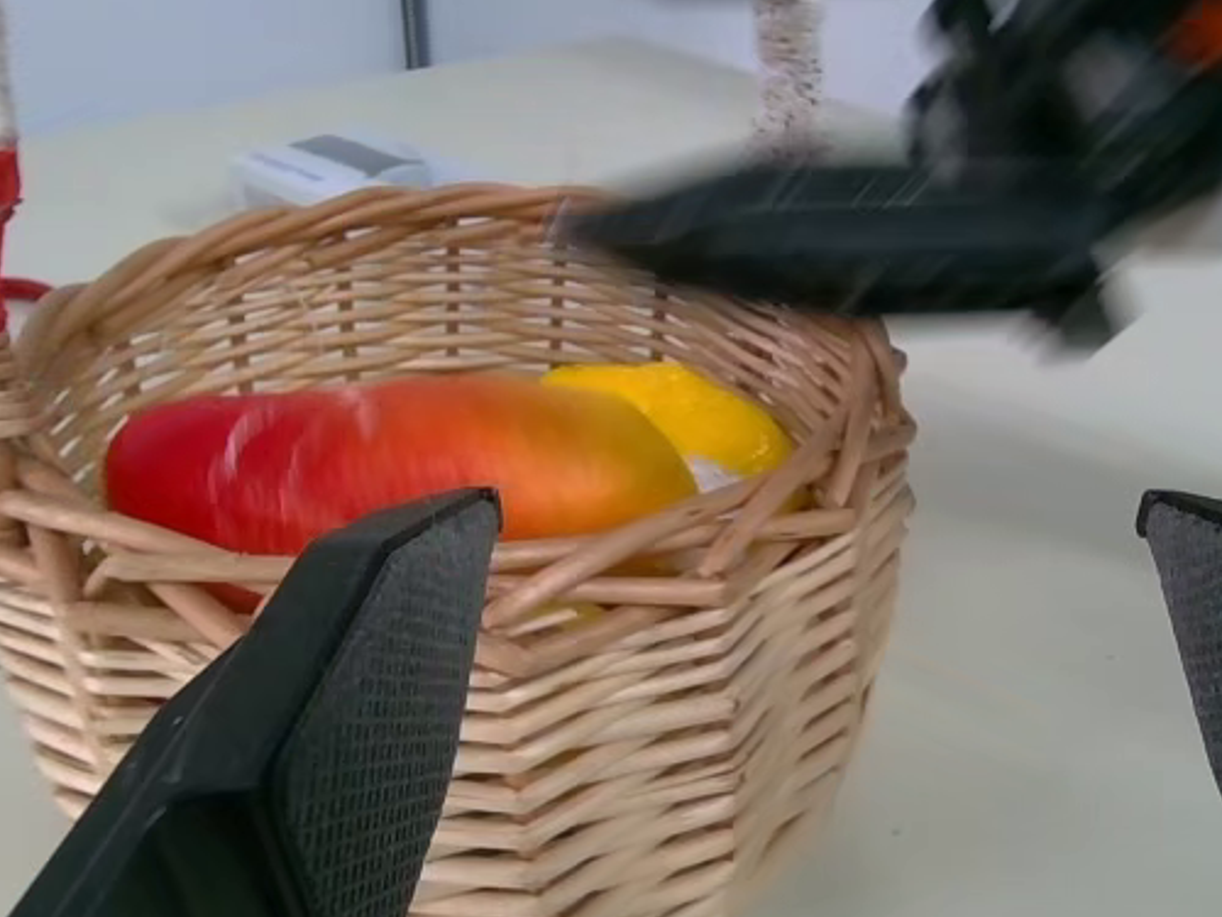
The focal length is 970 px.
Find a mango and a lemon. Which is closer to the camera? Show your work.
Mango: at (404, 465), depth ~ 18.6 cm
Lemon: at (670, 404), depth ~ 26.8 cm
Compare the depths: 18.6 < 26.8
Answer: mango
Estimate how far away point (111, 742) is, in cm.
16.2
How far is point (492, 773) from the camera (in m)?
0.162
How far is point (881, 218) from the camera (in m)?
0.123
